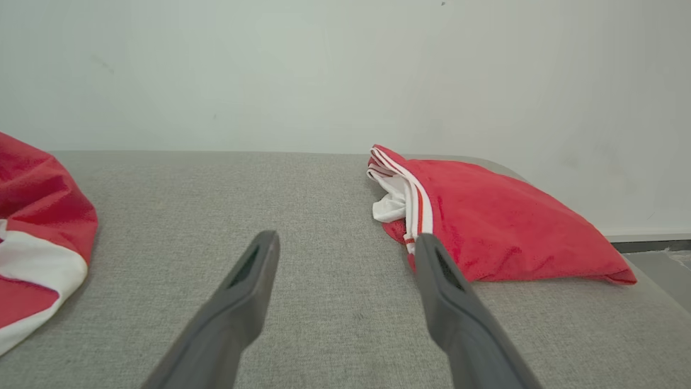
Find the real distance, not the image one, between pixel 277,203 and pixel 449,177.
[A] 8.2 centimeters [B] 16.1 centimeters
[B]
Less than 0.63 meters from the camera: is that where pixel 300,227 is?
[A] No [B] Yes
[B]
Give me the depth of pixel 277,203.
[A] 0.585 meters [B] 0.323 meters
[B]
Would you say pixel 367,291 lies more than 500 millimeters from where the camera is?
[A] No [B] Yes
[A]
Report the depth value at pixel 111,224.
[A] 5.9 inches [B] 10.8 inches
[B]
